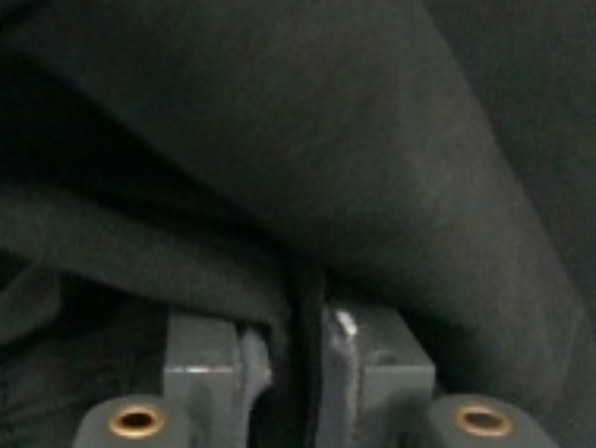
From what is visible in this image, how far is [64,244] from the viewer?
0.08m

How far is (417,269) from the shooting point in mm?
82

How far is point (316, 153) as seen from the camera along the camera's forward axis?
77 mm

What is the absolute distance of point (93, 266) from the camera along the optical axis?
0.08 metres

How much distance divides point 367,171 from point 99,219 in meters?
0.03

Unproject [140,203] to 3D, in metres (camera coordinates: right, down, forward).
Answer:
(-0.021, -0.003, 0.088)

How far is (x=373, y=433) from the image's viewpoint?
7.5 cm

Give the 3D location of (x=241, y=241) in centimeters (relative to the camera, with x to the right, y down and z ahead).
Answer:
(-0.8, 0.2, 8.9)

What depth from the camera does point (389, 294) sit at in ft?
0.28

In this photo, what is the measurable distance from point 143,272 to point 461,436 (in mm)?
41

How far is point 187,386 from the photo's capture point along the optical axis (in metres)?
0.07

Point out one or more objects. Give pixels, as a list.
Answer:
- black cloth (332, 89)

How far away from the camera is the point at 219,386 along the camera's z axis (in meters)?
0.07
